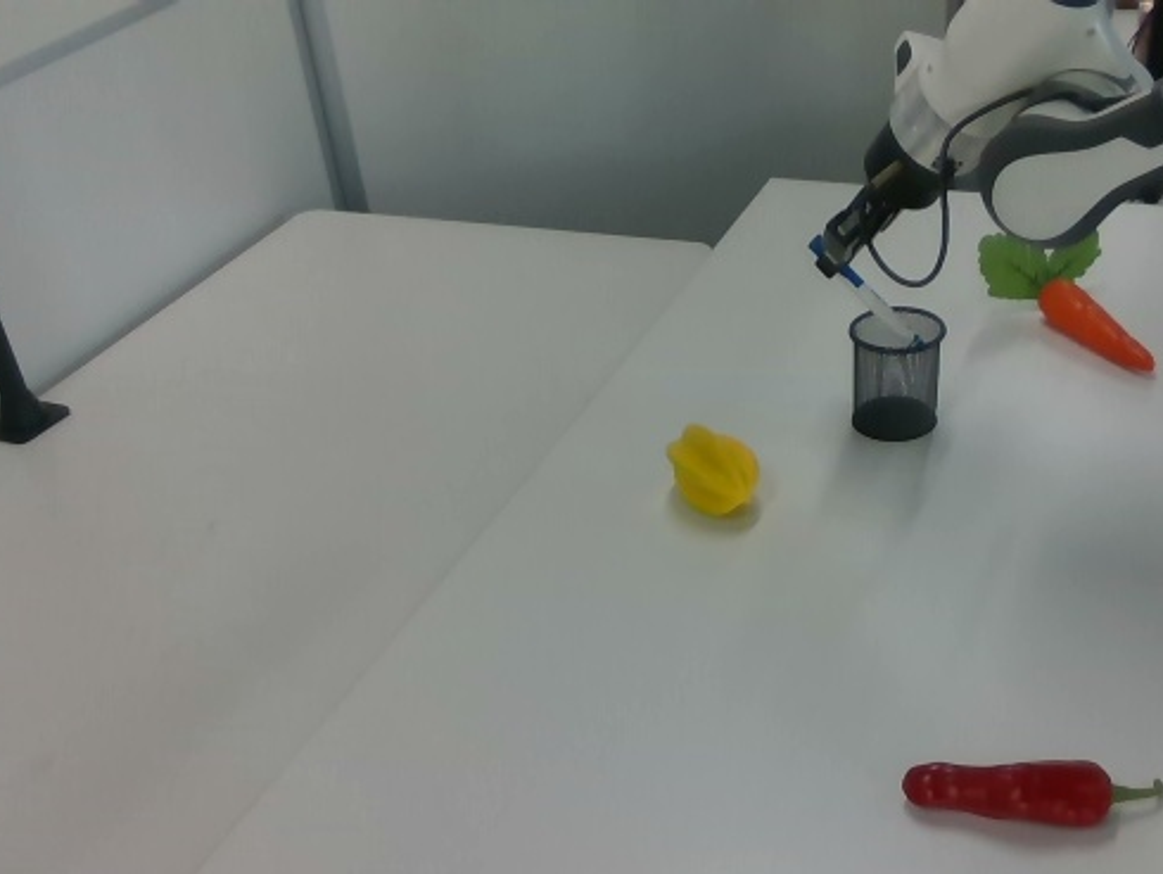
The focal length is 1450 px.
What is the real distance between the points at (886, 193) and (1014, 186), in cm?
19.2
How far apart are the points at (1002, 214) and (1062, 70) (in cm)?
12.5
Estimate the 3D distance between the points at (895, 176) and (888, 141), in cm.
2.9
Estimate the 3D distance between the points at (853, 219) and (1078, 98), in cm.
23.8
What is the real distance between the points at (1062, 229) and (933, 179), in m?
0.17
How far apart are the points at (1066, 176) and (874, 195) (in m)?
0.23
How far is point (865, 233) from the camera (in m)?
1.29
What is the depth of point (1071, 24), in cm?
105.3
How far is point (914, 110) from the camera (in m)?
1.16
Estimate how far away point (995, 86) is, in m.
1.10
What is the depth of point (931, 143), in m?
1.16
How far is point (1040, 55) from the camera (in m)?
1.07
